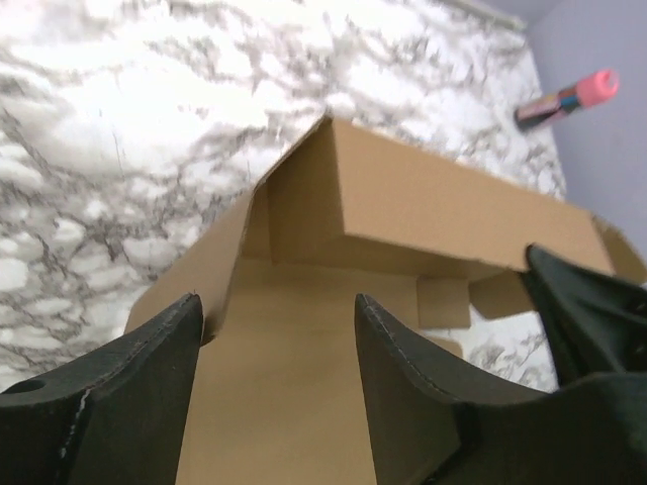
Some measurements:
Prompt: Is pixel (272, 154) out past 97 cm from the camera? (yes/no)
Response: No

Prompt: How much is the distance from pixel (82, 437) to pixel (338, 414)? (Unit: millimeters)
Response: 351 mm

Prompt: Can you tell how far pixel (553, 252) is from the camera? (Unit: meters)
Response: 0.30 m

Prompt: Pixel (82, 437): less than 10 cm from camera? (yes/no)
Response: Yes

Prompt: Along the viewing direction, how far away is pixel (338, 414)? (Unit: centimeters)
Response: 39 cm

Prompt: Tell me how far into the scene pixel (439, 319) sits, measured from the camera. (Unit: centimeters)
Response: 47 cm

